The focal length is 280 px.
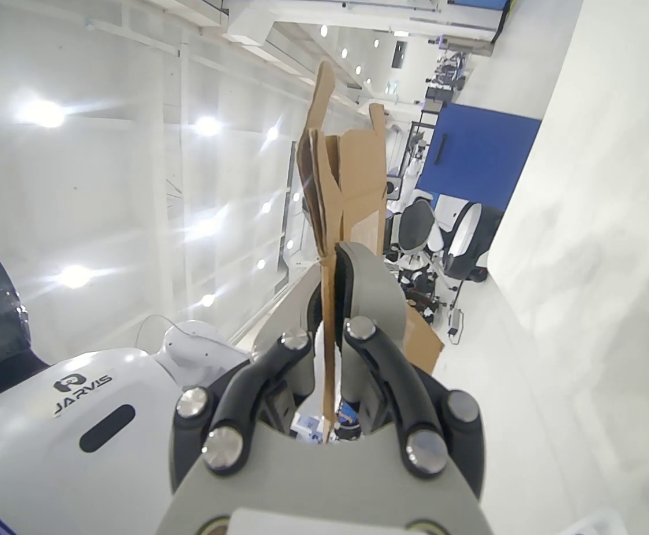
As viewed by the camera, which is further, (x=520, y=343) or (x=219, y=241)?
(x=219, y=241)

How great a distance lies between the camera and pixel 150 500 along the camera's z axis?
0.305 m

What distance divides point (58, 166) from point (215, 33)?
3.582m

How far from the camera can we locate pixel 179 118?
179.34 inches

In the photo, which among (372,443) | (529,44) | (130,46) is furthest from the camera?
(130,46)

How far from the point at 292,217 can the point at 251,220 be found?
4.591 feet

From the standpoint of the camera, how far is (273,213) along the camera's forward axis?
6942mm

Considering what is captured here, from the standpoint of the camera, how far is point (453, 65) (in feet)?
17.589

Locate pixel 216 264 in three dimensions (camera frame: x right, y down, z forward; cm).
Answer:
(-224.6, -8.1, 583.3)

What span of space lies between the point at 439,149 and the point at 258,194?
223.14 inches

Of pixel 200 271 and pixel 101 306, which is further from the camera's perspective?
pixel 200 271

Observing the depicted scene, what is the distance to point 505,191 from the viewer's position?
127.2cm

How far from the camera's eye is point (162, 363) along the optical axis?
19.55 inches

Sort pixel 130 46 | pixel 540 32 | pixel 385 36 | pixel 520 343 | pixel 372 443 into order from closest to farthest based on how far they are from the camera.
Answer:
1. pixel 372 443
2. pixel 520 343
3. pixel 540 32
4. pixel 130 46
5. pixel 385 36

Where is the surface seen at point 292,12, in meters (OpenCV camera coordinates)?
(-0.543, -4.463, 4.530)

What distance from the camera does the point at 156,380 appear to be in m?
0.414

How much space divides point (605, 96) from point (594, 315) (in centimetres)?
29.8

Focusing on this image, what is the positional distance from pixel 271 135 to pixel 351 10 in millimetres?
2887

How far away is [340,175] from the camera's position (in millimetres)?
132

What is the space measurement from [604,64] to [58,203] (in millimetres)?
4758

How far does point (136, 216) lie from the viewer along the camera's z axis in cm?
417.8

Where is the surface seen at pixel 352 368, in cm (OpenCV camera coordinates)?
(1.0, 3.2, 9.0)

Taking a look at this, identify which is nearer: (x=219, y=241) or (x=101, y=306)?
(x=101, y=306)
